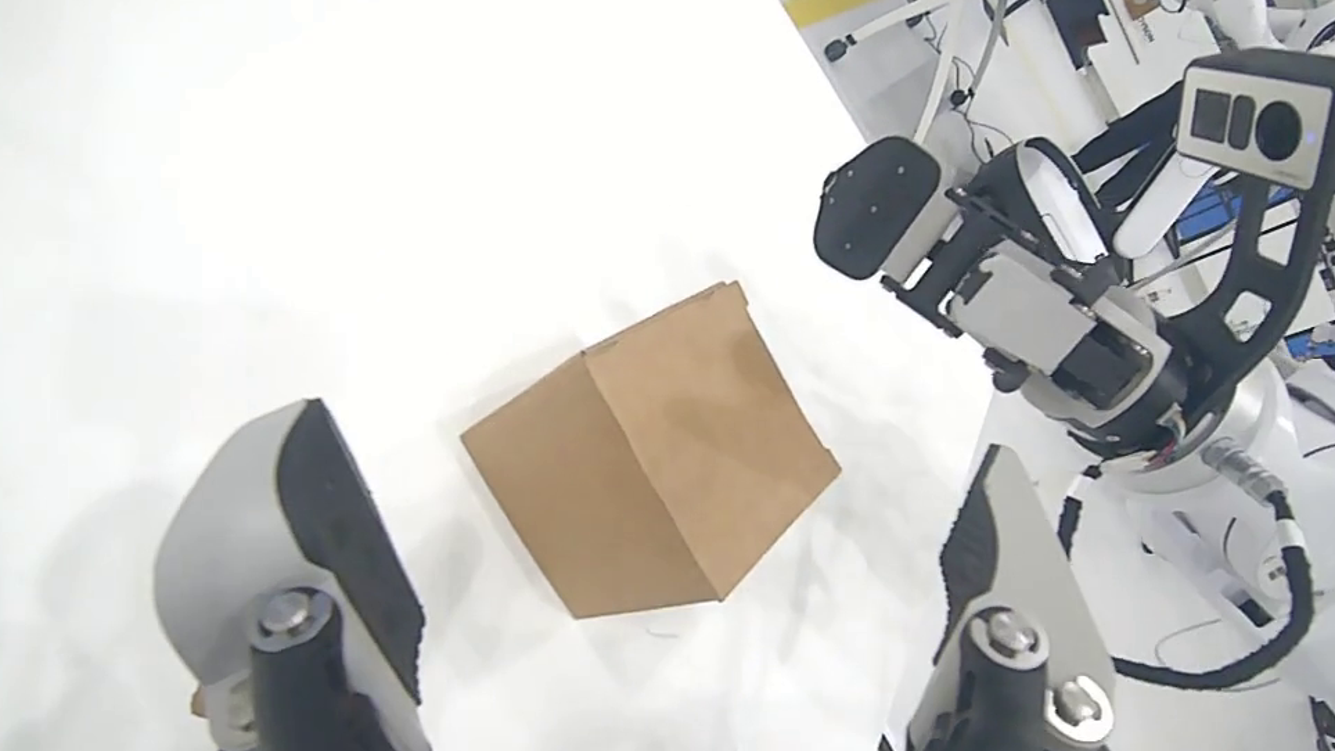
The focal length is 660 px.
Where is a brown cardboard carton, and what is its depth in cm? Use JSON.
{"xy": [648, 469], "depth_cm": 18.9}
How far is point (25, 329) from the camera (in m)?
0.163
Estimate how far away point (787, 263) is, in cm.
41.9
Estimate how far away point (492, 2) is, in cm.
31.5
